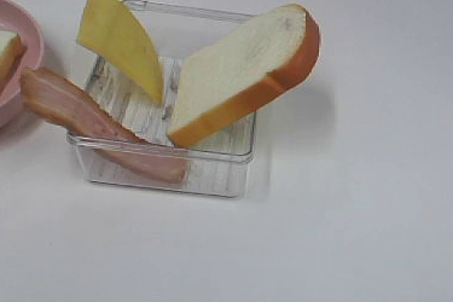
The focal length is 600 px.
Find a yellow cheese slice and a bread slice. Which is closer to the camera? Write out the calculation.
Yellow cheese slice: at (111, 32), depth ≈ 49.1 cm
Bread slice: at (269, 53), depth ≈ 44.4 cm
Comparison: 44.4 < 49.1
Answer: bread slice
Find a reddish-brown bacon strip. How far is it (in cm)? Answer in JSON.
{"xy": [57, 100], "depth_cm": 41.5}
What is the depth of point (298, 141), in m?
0.505
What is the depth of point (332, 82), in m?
0.559
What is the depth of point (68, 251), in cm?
41.6
